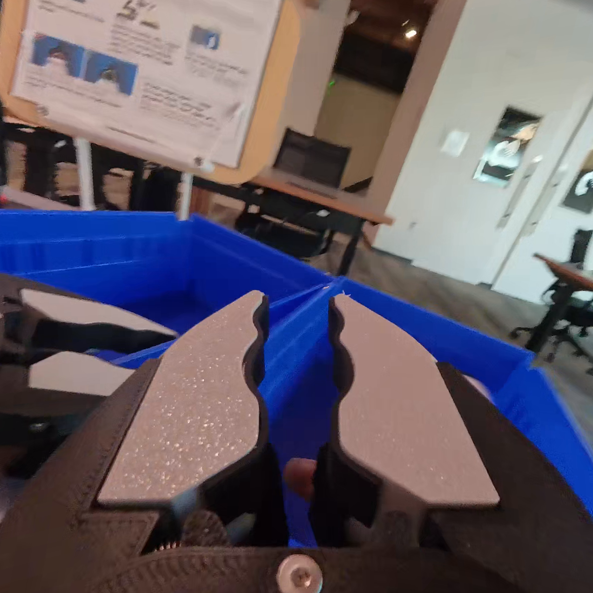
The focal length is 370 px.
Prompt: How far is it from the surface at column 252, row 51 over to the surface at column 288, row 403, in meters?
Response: My estimate is 0.426 m.

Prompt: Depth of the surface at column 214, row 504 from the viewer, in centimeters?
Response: Around 6.6 cm.

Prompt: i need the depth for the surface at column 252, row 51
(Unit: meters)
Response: 0.485 m.

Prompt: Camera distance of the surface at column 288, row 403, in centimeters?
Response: Roughly 34.0 cm from the viewpoint.

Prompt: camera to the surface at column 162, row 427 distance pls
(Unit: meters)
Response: About 0.075 m from the camera.

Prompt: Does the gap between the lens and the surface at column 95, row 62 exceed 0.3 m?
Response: Yes

